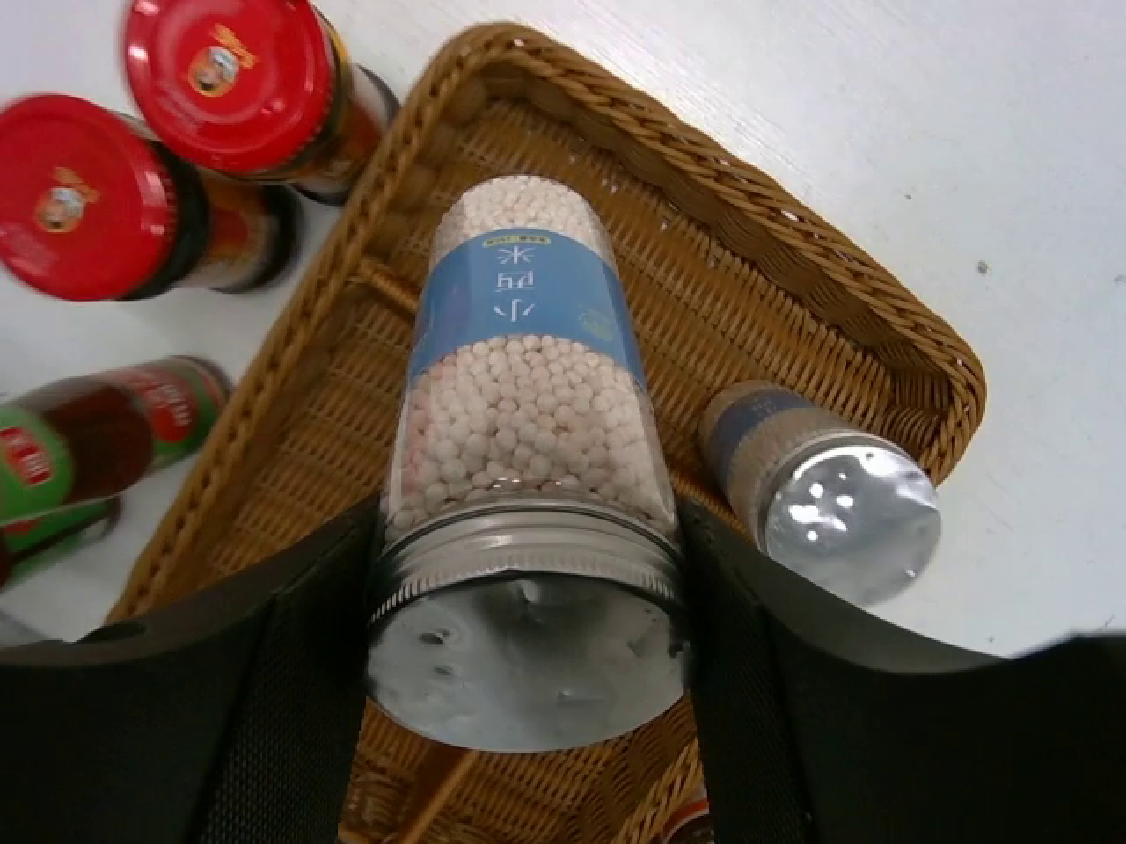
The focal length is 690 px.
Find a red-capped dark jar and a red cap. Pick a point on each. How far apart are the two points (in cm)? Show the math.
Red-capped dark jar: pixel (108, 218), depth ≈ 22.4 cm
Red cap: pixel (233, 80), depth ≈ 21.3 cm
Difference in the image plane ≈ 6.1 cm
Depth difference = 22.4 − 21.3 = 1.1 cm
Total distance = √(difference in the image plane² + depth difference²) = √(6.1² + 1.1²) = 6.2 cm
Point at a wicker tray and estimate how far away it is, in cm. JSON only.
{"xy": [745, 285], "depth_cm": 35.2}
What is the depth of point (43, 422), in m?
0.248
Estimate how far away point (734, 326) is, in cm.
35.7
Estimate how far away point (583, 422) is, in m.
0.118
